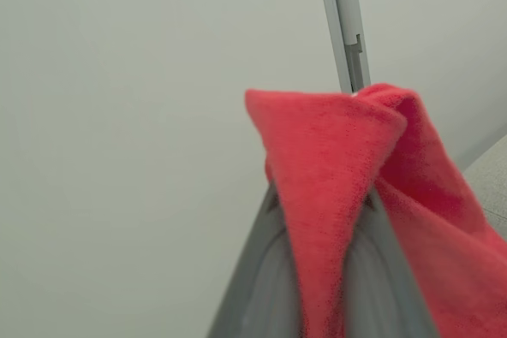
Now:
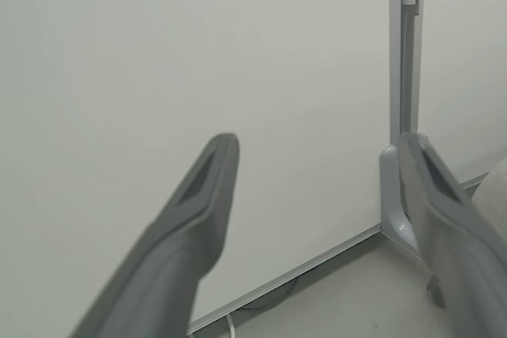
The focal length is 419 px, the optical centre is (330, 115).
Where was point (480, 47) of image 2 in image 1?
[424, 68]
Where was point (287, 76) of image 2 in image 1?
[247, 133]
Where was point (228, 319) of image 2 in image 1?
out of view
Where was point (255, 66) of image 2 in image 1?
[215, 130]
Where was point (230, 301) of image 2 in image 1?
out of view
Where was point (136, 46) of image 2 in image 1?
[98, 137]
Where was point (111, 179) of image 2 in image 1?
[94, 264]
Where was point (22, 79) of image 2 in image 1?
out of view
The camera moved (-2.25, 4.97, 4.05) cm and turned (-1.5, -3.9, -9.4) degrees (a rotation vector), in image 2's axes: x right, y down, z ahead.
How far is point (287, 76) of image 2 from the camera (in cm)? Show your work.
Match in image 1: (247, 133)
Lens distortion: small
Without the rotation = (247, 133) rotated by (1.5, 3.9, 9.4) degrees = (275, 111)
Parallax in y = 111 - 76 = 35 px
Pixels from centre = 111 - 115 = -4 px
Depth = (focal length × move down - pixels from centre × move ahead) / parallax = (419 × 4.97 - (-4) × 4.05) / 35 = (2082.43 - (-16.2)) / 35 = 2098.63 / 35 = 60.0 cm
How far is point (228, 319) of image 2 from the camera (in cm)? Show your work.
Match in image 1: out of view, so can't triangulate
Depth ≈ 71.4 cm
